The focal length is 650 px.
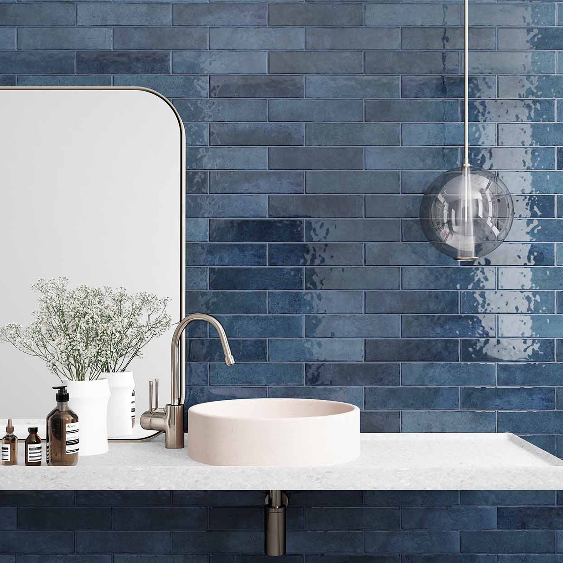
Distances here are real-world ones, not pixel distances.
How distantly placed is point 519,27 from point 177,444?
163 cm

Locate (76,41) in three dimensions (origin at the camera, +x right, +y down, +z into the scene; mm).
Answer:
(-637, -745, 2036)

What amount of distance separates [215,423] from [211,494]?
0.49 meters

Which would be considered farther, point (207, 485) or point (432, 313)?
point (432, 313)

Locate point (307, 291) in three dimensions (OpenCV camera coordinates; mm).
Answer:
(82, 33, 2007)

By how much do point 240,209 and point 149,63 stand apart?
0.53m

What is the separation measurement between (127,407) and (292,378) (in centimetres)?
50

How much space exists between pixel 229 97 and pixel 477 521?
59.9 inches

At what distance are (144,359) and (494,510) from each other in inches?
46.2

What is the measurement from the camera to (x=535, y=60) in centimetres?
202

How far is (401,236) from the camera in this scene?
201cm

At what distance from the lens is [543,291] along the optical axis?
6.53ft

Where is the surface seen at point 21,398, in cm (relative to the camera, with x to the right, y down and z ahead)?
(-79, 36, 197)

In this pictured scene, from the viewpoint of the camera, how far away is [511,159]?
2.01m

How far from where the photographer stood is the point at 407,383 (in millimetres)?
1994

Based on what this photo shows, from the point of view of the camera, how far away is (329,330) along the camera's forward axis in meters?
2.00

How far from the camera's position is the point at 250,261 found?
2.01 meters

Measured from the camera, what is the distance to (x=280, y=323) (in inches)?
78.9

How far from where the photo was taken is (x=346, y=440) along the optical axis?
5.30 ft

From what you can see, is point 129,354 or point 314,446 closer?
point 314,446
